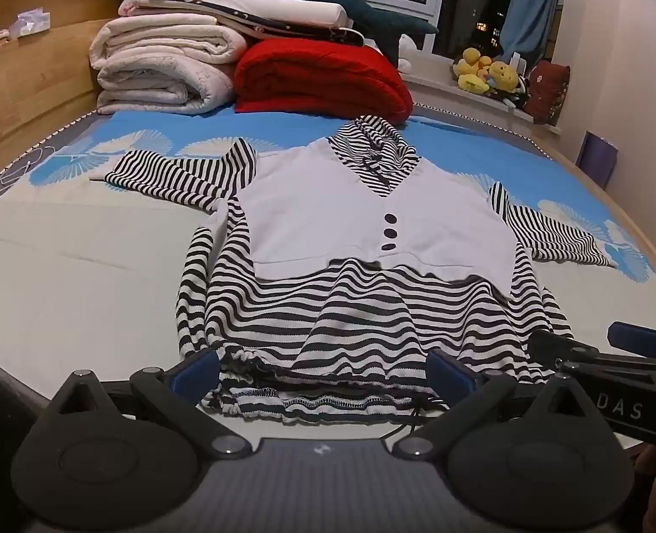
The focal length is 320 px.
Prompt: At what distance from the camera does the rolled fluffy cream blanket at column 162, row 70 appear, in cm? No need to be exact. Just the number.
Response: 77

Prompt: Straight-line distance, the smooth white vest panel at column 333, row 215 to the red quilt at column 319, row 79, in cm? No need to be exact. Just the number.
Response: 60

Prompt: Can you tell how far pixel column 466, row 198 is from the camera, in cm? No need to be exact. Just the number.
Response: 60

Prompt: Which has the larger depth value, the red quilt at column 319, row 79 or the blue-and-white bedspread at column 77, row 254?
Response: red quilt

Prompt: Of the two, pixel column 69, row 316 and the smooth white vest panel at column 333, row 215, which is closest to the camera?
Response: pixel column 69, row 316

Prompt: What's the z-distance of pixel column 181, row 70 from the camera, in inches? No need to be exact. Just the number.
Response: 31

